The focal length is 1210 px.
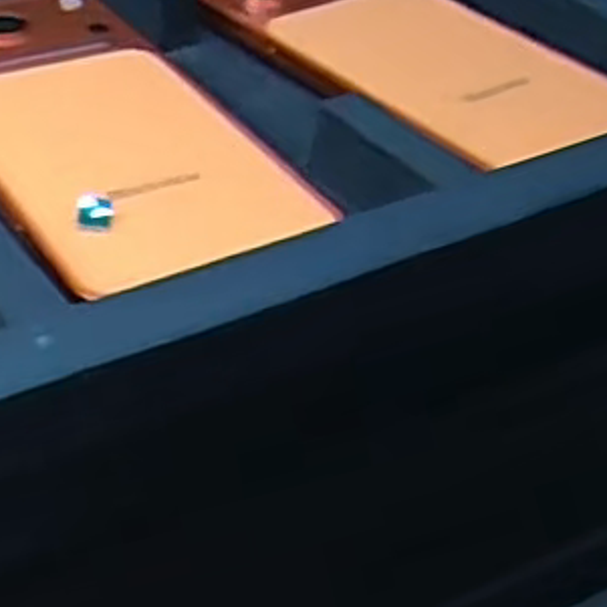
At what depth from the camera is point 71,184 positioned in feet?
1.006

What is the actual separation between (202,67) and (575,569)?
0.713 ft

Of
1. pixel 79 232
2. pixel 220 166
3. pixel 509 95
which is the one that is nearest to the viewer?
pixel 79 232

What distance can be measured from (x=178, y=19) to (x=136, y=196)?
108mm

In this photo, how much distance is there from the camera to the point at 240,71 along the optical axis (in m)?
0.390

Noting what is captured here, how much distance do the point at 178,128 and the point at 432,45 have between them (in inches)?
3.97

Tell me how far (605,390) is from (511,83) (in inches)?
4.30

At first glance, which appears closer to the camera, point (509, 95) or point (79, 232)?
point (79, 232)

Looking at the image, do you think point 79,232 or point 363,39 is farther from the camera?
point 363,39

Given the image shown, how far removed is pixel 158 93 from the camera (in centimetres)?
35.2

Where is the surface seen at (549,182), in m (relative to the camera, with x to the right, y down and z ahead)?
(0.059, -0.029, 0.301)

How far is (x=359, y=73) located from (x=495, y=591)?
18.7 cm

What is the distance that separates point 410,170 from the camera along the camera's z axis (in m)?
0.306

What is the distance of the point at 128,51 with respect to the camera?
1.211 feet

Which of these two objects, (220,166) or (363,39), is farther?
(363,39)

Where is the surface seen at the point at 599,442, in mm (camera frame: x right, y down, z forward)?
(99, 47, 420)

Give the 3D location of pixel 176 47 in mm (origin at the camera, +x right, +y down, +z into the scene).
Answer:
(-41, -84, 392)

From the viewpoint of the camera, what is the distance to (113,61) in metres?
0.364

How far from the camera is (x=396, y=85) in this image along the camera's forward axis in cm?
37.1

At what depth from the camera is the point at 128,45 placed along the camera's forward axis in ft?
1.226

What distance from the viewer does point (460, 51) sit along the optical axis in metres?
0.392

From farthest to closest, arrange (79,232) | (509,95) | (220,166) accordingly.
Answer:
1. (509,95)
2. (220,166)
3. (79,232)

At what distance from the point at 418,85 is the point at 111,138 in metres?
0.099
